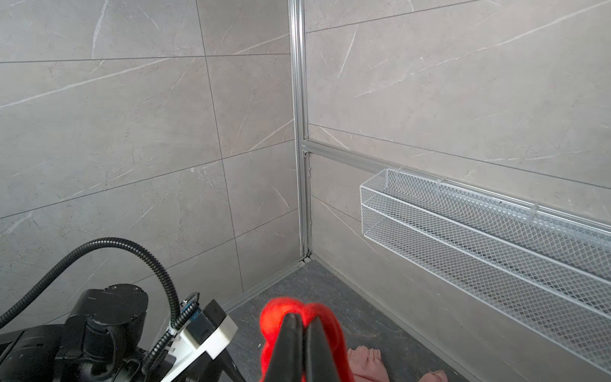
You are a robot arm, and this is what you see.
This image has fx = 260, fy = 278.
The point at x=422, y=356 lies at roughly 0.669 meters from the camera.
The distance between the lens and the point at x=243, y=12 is 0.651 meters.
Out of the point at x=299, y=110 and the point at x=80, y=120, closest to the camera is the point at x=80, y=120.
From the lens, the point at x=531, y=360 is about 0.533 meters away.
